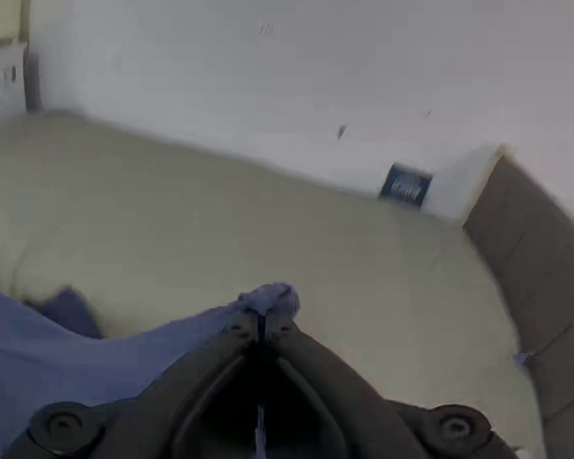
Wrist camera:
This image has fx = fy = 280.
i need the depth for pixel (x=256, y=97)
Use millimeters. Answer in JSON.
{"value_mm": 928}
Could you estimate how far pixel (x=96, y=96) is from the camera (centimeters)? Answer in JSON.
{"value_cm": 103.9}
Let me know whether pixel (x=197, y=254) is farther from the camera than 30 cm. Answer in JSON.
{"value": true}
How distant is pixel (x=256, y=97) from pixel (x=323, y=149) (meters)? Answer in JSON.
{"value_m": 0.306}
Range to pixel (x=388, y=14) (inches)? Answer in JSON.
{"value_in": 26.7}
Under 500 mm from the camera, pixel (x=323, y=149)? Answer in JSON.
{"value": false}
